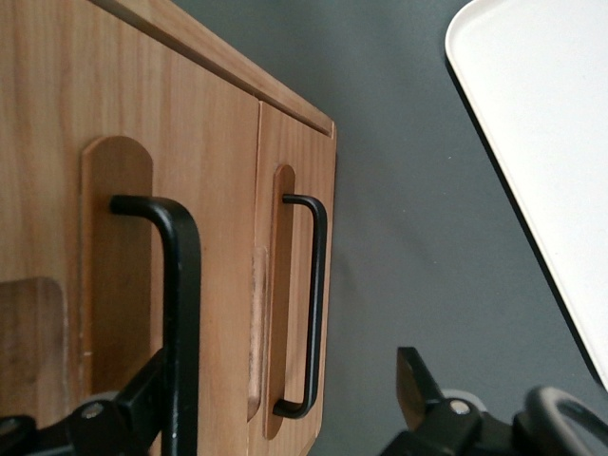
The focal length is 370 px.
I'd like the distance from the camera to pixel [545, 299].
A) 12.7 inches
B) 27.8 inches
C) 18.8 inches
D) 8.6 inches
A

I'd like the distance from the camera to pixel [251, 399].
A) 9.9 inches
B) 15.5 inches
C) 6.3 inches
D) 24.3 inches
A

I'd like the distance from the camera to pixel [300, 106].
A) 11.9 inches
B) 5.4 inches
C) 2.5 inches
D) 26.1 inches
A

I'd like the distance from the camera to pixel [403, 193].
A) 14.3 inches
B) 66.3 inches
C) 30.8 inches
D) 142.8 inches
A

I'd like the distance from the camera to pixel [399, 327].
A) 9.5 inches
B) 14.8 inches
B

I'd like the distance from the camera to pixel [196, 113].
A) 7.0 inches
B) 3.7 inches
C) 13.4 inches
A

